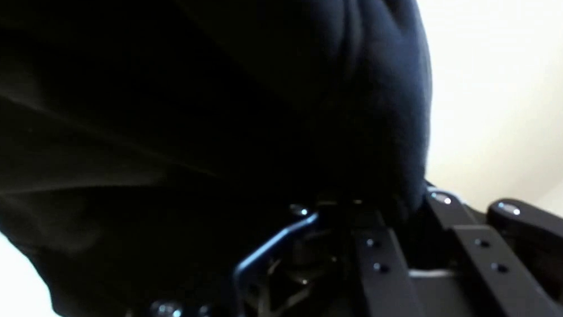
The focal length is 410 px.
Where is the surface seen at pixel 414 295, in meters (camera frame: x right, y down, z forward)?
(0.026, 0.026, 0.079)

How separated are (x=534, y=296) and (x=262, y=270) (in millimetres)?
59

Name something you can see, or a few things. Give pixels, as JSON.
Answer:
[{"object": "black jersey", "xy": [212, 96]}]

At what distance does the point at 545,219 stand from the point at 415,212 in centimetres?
3.6

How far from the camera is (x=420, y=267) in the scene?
0.133 metres

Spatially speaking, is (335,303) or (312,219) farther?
(312,219)

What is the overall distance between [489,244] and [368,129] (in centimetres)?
4.3

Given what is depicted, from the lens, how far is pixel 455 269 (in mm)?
103

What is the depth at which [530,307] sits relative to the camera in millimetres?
75

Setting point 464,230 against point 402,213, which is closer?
point 464,230

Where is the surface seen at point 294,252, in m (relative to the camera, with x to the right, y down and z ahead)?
(0.004, 0.027, 0.119)

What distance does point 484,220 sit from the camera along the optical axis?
0.122m

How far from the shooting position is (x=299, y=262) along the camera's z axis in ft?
0.399

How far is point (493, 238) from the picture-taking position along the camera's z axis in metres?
0.099

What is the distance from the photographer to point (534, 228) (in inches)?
4.33

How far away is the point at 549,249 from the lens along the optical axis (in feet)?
0.351

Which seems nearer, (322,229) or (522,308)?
(522,308)

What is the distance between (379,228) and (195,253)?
7.7cm
